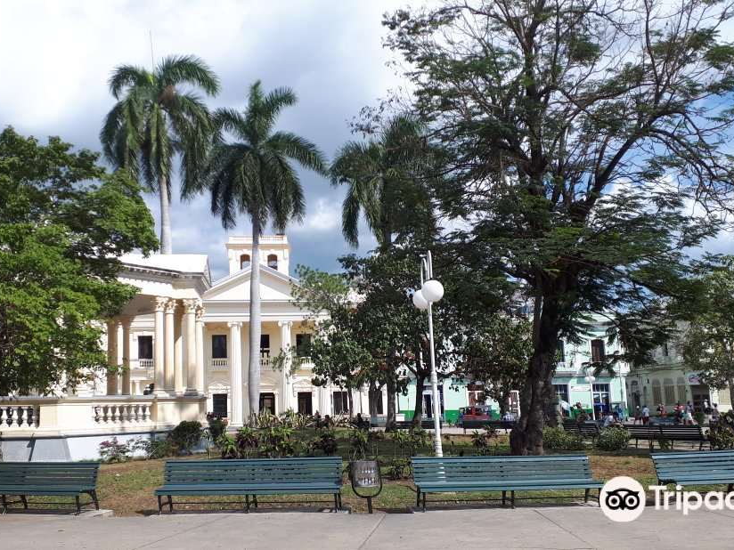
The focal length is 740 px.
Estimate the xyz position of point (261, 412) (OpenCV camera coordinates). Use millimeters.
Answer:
(-2934, 3821, 20525)

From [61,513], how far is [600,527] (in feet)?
22.7

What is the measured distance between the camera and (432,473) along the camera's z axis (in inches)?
373

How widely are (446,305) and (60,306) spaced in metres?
14.3

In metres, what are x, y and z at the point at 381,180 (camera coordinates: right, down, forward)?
(0.49, -3.18, 24.94)

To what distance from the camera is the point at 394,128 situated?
16.3 metres

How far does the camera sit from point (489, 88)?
14397mm

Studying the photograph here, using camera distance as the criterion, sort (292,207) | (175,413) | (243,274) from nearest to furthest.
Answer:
(175,413)
(292,207)
(243,274)

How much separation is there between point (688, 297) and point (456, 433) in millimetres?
17116

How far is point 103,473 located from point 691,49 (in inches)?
579

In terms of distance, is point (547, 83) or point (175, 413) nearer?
point (547, 83)

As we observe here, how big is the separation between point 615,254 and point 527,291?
5.00 m

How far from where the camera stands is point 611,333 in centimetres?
1716

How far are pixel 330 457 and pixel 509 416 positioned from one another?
33.7 metres

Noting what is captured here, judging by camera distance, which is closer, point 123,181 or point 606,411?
point 123,181

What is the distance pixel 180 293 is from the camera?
960 inches

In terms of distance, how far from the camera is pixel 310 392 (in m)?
53.9

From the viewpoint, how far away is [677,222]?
1517 cm

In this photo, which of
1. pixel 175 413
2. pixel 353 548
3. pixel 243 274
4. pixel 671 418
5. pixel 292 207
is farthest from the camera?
pixel 243 274

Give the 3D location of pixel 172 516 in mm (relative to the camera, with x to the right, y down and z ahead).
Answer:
(-2506, 3113, 9478)

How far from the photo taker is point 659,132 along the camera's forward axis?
15114mm

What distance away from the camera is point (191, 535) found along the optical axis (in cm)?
803

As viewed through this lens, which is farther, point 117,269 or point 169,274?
point 169,274
